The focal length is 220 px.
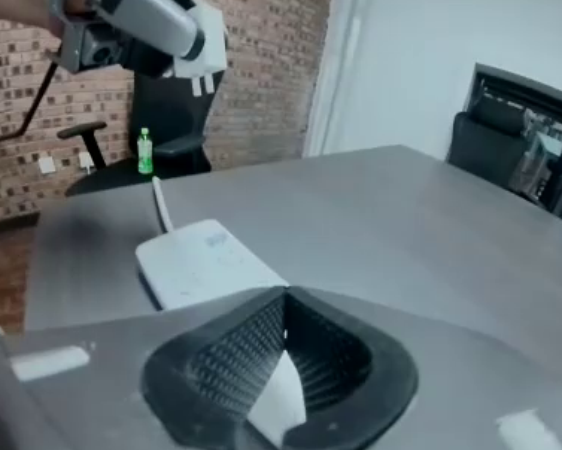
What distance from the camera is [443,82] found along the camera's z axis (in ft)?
3.332

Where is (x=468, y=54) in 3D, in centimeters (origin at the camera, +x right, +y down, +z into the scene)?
(113.0, -94.6, 84.2)

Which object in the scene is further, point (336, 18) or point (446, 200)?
point (336, 18)

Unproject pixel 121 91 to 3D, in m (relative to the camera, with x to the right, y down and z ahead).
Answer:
(-0.857, -0.664, 0.905)

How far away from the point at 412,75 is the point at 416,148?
491mm

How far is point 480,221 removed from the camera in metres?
0.347

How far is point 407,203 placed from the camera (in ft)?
1.206

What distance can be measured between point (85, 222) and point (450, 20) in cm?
185.1

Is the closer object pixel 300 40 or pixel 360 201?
pixel 360 201

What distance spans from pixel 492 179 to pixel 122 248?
1.534 metres

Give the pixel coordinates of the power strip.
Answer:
[200, 258]

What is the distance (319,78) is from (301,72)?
8.23 inches

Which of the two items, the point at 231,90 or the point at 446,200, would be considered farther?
the point at 231,90

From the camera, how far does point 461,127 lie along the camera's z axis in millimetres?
976

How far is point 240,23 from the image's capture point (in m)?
1.046

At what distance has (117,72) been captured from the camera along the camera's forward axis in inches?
32.75

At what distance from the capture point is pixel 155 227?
0.229 meters

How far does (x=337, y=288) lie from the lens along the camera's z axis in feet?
0.661
